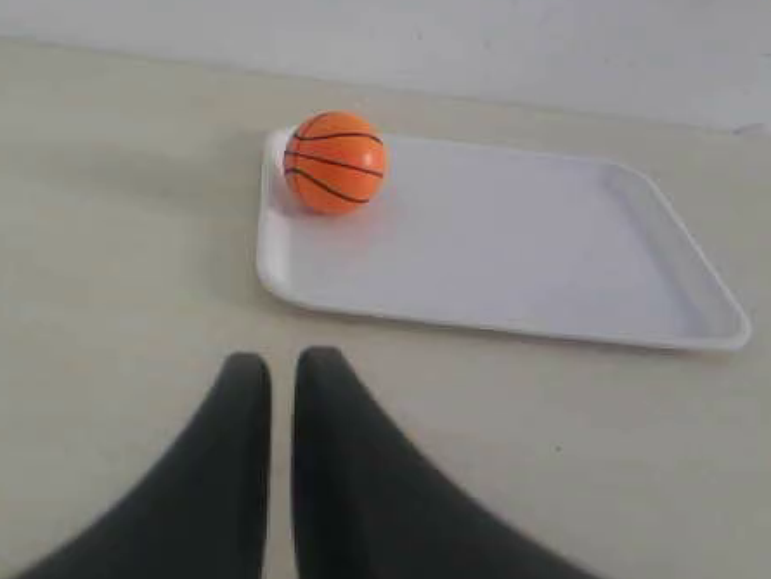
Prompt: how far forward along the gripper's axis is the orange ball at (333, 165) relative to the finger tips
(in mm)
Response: 359

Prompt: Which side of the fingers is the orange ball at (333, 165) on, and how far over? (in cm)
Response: right 2.7

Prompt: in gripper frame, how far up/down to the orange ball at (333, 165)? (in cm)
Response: down 6.6

